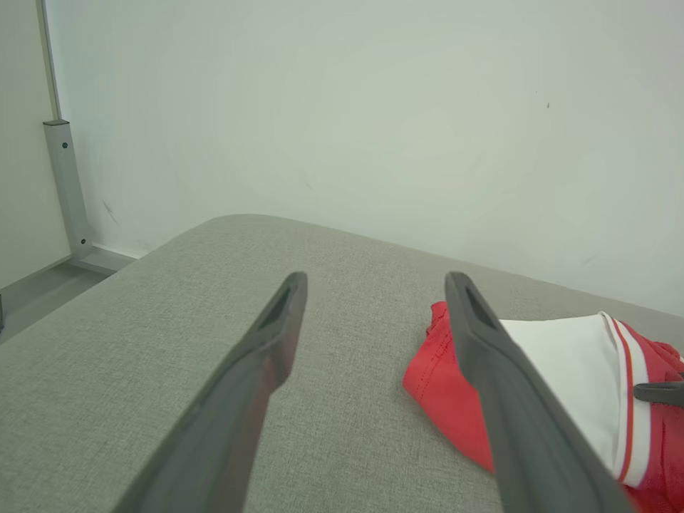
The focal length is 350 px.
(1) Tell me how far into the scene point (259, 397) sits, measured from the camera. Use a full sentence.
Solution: Point (259, 397) sits 7.6 cm from the camera.
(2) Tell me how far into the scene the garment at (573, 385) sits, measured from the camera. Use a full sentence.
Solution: The garment at (573, 385) sits 23.4 cm from the camera.
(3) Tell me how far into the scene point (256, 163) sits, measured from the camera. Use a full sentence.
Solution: Point (256, 163) sits 67.1 cm from the camera.
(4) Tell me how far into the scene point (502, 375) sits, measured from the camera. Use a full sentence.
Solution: Point (502, 375) sits 6.8 cm from the camera.
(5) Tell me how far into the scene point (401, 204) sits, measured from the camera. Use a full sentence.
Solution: Point (401, 204) sits 63.8 cm from the camera.
